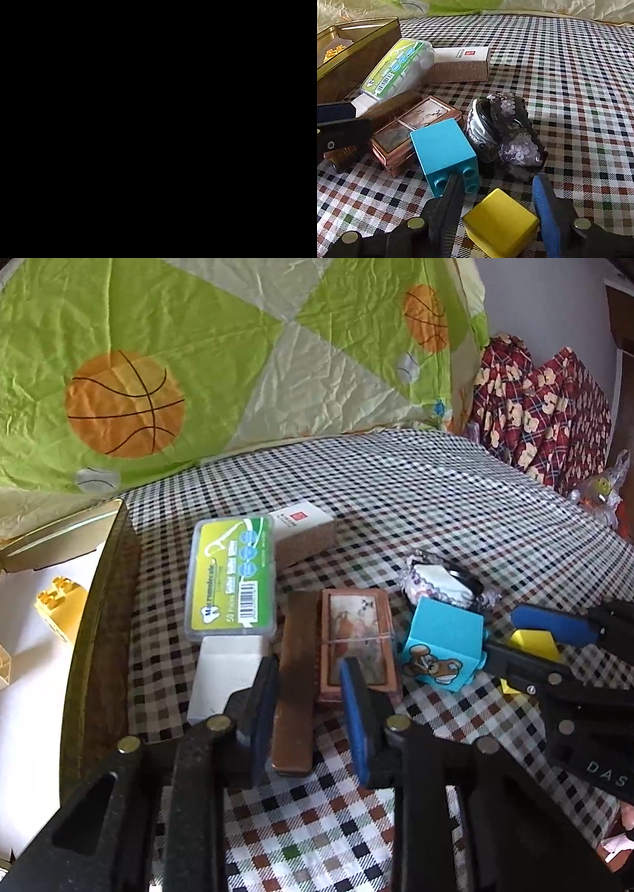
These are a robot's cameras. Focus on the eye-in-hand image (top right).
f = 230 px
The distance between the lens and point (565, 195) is 13.2 cm.
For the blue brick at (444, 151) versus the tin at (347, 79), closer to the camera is the blue brick.
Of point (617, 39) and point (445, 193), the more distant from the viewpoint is point (617, 39).
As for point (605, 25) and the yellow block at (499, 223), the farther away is point (605, 25).
